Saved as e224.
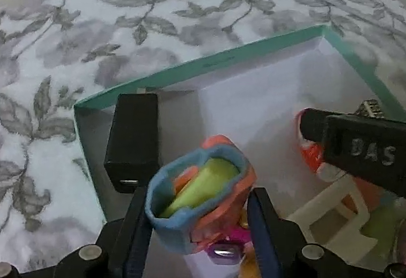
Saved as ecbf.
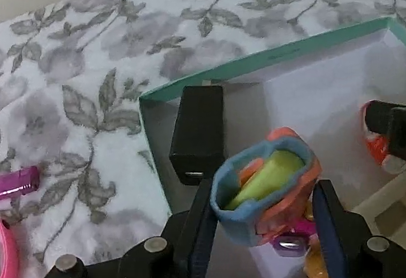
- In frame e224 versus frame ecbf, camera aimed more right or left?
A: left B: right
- B
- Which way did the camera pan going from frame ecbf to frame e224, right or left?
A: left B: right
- B
